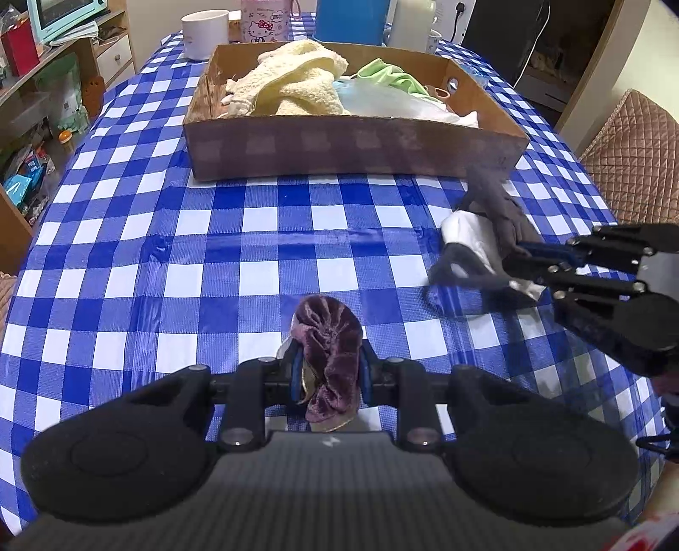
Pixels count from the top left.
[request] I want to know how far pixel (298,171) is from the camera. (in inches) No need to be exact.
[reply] The depth is 11 in.
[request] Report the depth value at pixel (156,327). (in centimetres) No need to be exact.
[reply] It's about 19 cm away.
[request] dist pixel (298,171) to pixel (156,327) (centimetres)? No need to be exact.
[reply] Roughly 18 cm in a straight line.
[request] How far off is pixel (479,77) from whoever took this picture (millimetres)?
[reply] Maybe 464 mm.
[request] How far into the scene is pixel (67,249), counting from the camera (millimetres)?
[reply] The depth is 210 mm.
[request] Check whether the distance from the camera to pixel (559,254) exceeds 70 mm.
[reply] Yes
